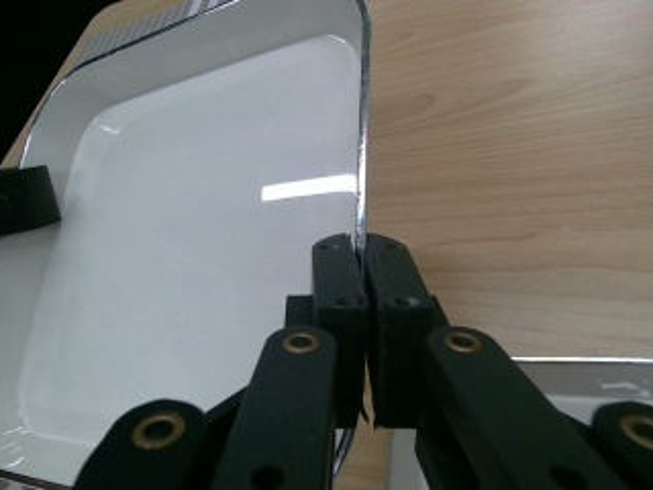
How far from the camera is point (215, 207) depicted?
0.562ft

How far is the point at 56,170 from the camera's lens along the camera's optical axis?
201 mm

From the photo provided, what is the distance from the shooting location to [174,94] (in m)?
0.20

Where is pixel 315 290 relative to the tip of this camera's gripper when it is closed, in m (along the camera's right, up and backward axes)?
(-0.009, -0.002, 0.032)

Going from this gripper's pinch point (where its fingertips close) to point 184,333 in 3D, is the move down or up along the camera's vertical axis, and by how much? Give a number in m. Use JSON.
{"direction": "down", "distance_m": 0.026}

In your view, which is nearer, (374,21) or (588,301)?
(588,301)

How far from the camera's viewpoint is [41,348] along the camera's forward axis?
185mm

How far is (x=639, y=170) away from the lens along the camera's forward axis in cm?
19.1

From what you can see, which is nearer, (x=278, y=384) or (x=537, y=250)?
(x=278, y=384)

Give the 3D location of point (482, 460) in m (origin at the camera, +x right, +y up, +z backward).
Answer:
(0.018, -0.025, -0.052)

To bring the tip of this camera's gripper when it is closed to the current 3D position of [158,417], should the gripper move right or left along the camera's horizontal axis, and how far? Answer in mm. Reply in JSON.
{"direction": "left", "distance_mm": 28}

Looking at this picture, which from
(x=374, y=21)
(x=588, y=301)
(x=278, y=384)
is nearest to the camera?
(x=278, y=384)

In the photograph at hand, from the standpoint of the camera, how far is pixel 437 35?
280 millimetres

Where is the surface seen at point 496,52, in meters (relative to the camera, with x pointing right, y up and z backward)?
(0.098, 0.111, -0.255)

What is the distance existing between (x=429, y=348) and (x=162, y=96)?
0.581 ft

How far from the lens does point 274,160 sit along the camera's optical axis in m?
0.17

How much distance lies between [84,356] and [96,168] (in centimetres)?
8.6

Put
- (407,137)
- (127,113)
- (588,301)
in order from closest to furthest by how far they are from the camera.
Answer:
1. (588,301)
2. (127,113)
3. (407,137)

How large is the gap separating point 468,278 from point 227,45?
0.464ft

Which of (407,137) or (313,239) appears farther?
(407,137)

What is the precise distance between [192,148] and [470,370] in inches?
6.07

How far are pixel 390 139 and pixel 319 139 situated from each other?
10.2 cm

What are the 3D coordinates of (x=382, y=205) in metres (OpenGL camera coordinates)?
(0.029, 0.021, -0.232)

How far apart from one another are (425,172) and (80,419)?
191 millimetres

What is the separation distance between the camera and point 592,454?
0.05m

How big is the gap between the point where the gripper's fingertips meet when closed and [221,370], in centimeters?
6.1

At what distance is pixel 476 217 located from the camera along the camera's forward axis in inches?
8.22
